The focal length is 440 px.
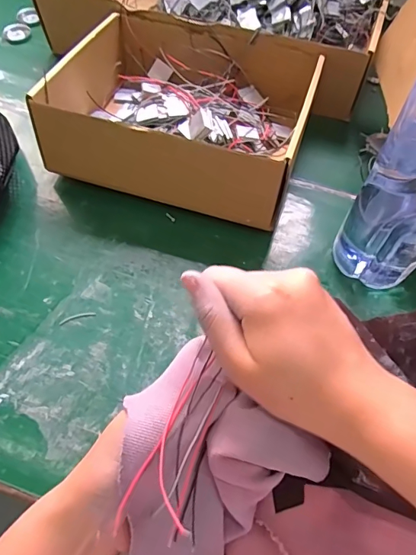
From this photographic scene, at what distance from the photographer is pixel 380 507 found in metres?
0.262

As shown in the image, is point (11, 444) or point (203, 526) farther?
point (11, 444)

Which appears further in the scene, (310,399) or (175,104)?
(175,104)

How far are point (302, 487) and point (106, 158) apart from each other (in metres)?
0.276

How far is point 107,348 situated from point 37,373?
4.9 centimetres

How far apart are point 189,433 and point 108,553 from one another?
0.273 feet

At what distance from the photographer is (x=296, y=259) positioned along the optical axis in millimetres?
355

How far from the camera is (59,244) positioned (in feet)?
1.182

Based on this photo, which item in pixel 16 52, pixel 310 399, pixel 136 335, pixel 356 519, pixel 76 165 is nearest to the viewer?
pixel 310 399

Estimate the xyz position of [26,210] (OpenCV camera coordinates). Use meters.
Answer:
(-0.157, -0.058, 0.379)

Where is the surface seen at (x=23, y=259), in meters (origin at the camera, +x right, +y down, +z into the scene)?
(-0.148, -0.014, 0.351)

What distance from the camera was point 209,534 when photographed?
236 mm

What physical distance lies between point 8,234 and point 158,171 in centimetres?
13.7

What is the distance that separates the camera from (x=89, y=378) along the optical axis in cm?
30.3

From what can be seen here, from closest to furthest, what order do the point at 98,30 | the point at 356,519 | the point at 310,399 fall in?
the point at 310,399
the point at 356,519
the point at 98,30

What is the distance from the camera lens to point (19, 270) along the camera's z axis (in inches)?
13.59

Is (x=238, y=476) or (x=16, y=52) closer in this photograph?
(x=238, y=476)

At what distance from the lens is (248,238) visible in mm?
364

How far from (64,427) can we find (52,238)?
0.510 feet

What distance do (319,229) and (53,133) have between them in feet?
0.757

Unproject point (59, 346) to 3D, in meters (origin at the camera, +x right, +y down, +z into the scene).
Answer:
(-0.106, 0.049, 0.314)

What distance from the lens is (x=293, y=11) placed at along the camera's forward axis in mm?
473

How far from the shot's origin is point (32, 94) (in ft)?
1.090
